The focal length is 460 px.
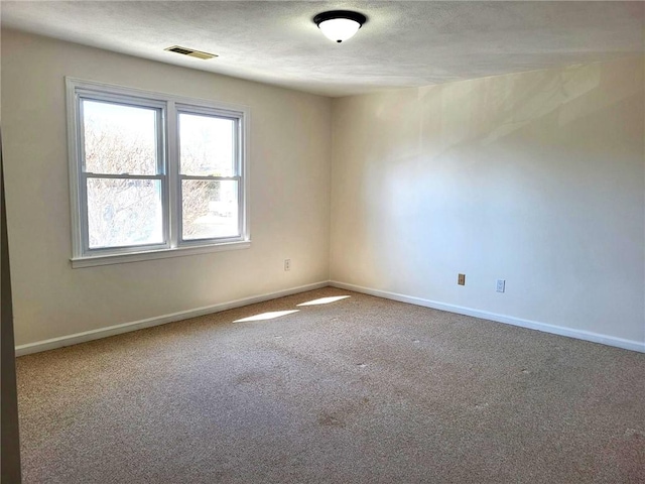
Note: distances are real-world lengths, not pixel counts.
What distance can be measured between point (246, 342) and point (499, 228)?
2.56 metres

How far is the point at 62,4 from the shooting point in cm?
263

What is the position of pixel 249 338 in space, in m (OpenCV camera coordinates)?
(-0.62, 0.81, 3.88)

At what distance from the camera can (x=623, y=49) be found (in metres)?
3.32

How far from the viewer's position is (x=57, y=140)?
344cm

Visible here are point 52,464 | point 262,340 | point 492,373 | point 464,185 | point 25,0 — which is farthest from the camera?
point 464,185

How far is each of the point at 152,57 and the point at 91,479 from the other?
314 cm

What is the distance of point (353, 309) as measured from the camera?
15.8ft

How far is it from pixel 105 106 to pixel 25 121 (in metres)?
0.62

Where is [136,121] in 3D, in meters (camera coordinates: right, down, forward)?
(-1.58, -1.03, 3.92)

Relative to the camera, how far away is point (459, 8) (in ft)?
8.34

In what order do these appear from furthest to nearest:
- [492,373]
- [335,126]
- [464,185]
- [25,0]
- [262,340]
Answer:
[335,126] → [464,185] → [262,340] → [492,373] → [25,0]

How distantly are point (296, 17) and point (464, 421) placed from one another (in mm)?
2527

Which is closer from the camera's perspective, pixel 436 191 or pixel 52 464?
pixel 52 464

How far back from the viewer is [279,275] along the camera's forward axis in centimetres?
525

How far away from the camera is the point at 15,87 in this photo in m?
3.22

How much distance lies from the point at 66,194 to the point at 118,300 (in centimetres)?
97

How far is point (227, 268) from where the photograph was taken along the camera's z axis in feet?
15.4

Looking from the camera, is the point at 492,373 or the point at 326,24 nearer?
the point at 326,24

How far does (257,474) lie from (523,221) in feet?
10.7

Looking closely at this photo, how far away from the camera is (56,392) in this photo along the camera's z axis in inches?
112

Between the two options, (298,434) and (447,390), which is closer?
(298,434)

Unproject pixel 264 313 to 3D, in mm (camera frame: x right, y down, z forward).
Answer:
(-581, 712, 4617)
